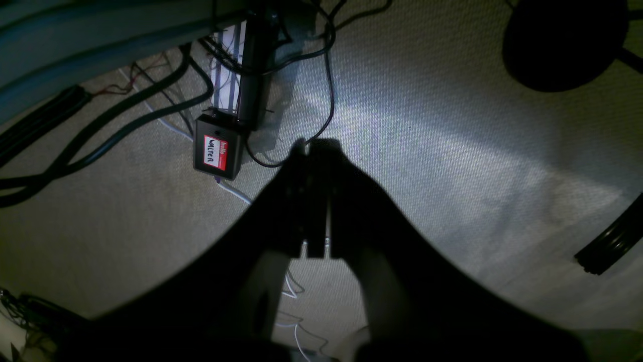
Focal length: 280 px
Find the red label and give the pixel. Write "n/a" for anything that's not in the picture.
column 217, row 154
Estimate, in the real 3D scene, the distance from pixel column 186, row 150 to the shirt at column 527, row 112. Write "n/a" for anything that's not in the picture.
n/a
What distance is pixel column 320, row 65 from the camera at?
0.467 m, roughly.
Q: distance between pixel column 454, row 44 and pixel column 211, row 114?
0.433 m
